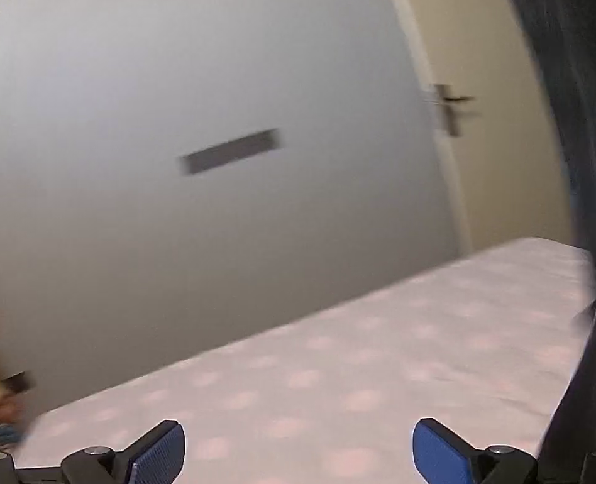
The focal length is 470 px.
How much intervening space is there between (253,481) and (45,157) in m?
1.66

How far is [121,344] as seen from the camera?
1.88 m

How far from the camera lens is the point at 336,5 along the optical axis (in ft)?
6.31

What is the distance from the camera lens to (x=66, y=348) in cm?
184.0

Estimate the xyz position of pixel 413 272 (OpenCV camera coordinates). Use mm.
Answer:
(525, 132, 2094)

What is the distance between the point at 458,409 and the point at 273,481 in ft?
1.04

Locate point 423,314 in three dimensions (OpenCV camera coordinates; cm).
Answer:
(30.0, 16.9, 108.3)

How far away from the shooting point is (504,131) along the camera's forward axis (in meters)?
2.07

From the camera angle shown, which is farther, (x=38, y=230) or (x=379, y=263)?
(x=379, y=263)

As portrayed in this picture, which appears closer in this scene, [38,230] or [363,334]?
[363,334]

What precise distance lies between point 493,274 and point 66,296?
64.95 inches

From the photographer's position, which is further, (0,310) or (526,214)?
(526,214)

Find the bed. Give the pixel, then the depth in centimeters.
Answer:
(330, 386), 87.6 centimeters

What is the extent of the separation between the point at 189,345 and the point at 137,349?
0.23 m

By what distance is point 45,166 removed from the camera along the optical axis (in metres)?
1.76

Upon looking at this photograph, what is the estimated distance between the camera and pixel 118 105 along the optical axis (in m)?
1.81

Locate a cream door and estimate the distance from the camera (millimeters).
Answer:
(462, 85), 2005 millimeters

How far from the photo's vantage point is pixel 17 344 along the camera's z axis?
1.79m

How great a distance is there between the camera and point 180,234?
1907 millimetres
